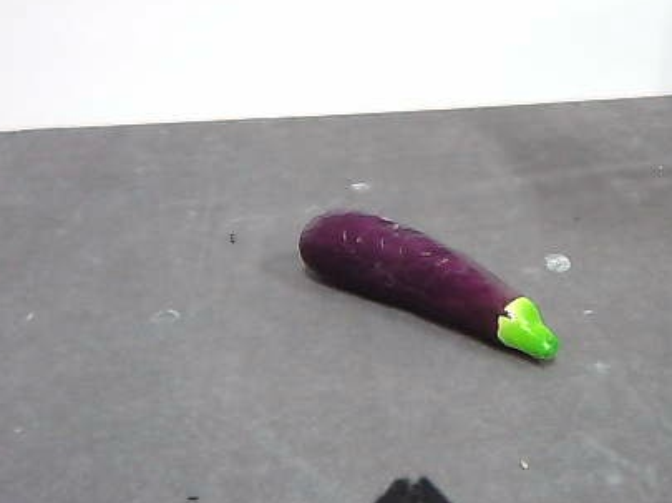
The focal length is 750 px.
depth to the eggplant seen at (x=367, y=254): 40 cm
width (the eggplant seen at (x=367, y=254)): 4 cm
